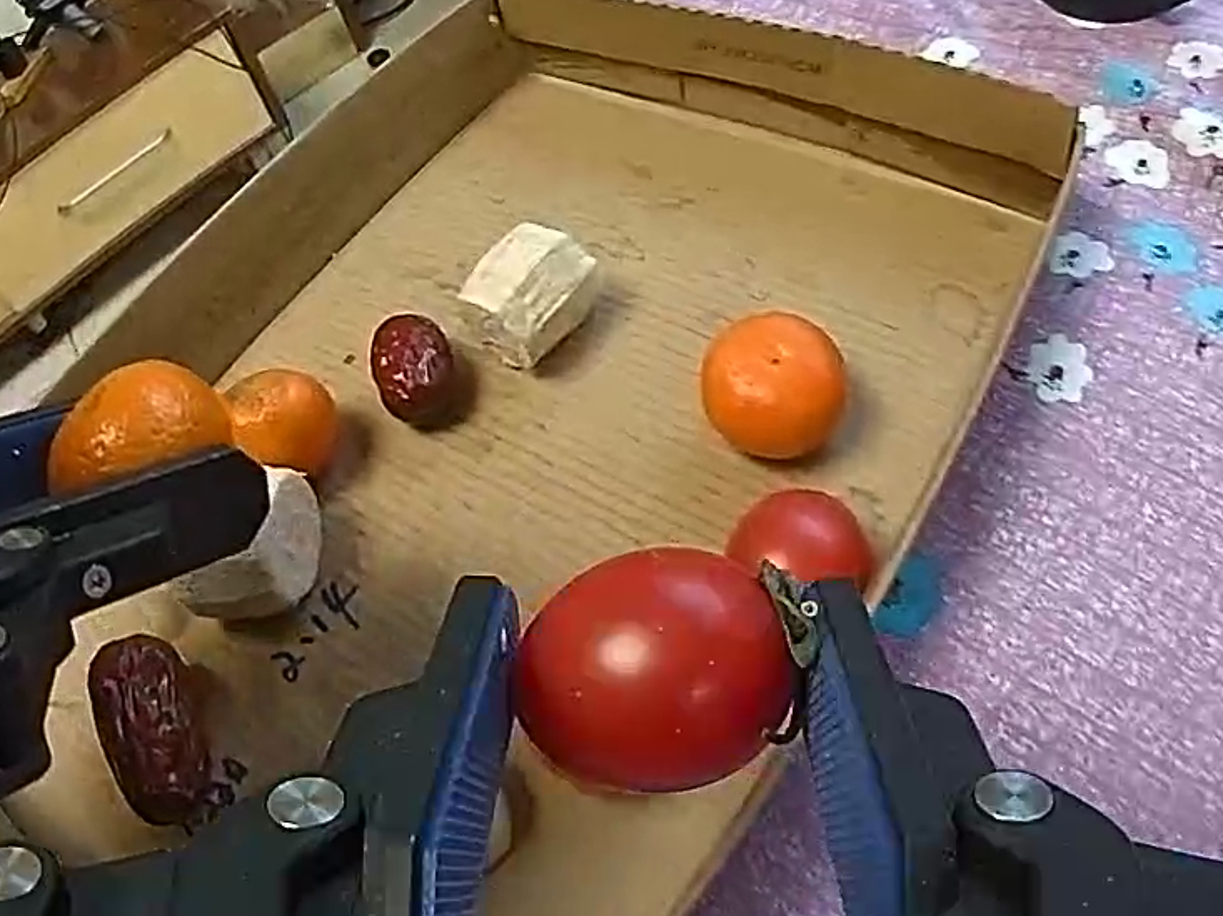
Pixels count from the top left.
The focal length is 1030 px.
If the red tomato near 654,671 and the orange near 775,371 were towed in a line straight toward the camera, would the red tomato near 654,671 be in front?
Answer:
yes
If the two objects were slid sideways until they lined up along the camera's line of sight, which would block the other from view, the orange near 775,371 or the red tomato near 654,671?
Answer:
the red tomato
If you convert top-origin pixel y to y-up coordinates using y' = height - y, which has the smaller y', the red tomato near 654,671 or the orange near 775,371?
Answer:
the red tomato
